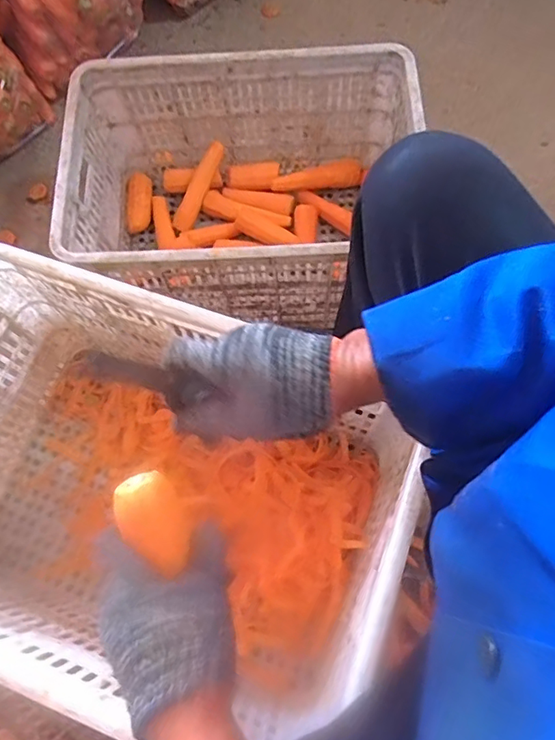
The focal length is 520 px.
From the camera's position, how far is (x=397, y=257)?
44.0 cm

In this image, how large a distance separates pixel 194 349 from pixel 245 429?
0.067 meters

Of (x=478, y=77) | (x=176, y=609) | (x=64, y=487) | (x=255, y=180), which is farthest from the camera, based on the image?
(x=478, y=77)

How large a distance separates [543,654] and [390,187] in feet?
1.144

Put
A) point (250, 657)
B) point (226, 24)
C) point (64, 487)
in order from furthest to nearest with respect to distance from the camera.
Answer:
point (226, 24)
point (64, 487)
point (250, 657)

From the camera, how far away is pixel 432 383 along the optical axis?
33.6 centimetres

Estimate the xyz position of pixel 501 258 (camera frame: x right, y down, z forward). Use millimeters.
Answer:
(152, -75, 351)

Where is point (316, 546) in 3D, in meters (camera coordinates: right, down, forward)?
(0.056, 0.257, 0.754)

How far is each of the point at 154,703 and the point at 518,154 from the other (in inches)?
44.06

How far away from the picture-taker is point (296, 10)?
4.150 feet

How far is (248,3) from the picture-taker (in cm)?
126.7

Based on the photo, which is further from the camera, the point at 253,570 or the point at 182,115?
the point at 182,115

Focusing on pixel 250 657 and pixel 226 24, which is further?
pixel 226 24

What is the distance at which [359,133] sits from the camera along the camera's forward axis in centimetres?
94.3

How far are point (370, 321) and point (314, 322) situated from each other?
571mm

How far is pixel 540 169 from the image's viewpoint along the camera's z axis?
1.027 m

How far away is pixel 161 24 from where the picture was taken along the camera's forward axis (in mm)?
1238

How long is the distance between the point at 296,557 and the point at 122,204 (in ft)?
2.281

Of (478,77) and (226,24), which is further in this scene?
(226,24)

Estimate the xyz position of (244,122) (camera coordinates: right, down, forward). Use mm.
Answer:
(-60, -448, 942)

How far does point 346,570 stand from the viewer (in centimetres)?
74.4

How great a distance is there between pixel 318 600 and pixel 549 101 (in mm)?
1104

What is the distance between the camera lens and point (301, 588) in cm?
74.4
